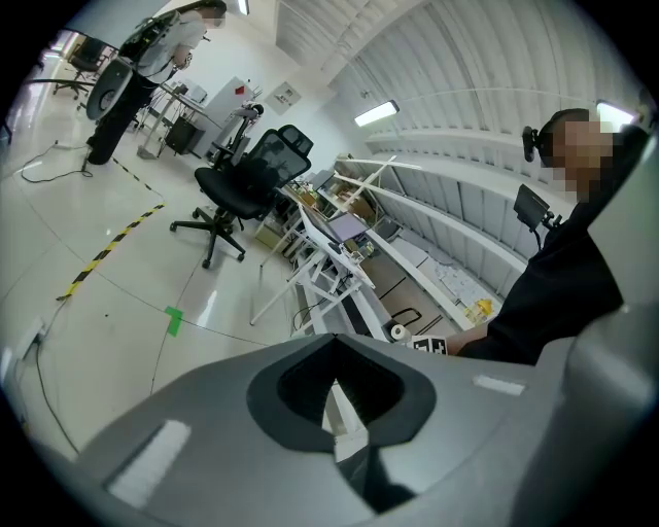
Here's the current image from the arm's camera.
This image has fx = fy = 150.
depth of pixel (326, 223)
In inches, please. 52.5
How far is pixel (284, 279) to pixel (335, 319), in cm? 73.4
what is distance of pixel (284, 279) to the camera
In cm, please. 175.8
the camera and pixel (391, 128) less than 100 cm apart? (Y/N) N.
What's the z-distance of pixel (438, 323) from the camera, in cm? 199.1
